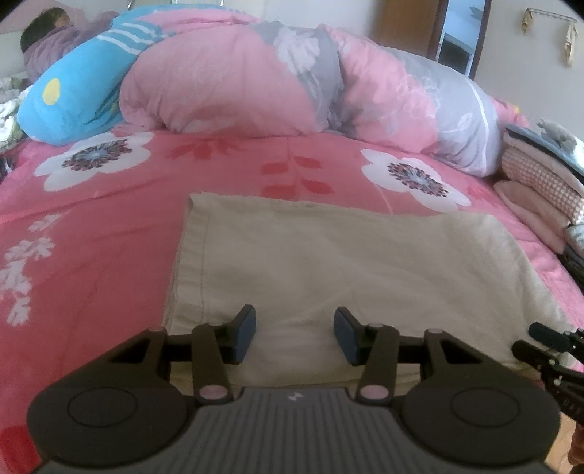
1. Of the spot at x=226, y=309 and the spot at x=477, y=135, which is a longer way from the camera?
the spot at x=477, y=135
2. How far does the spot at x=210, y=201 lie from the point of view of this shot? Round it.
approximately 23 cm
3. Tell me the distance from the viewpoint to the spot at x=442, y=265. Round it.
approximately 25 cm
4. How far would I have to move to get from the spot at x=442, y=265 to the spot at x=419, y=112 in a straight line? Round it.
approximately 42 cm
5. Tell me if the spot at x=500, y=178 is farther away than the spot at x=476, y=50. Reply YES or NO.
NO
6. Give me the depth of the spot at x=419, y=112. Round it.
approximately 49 cm
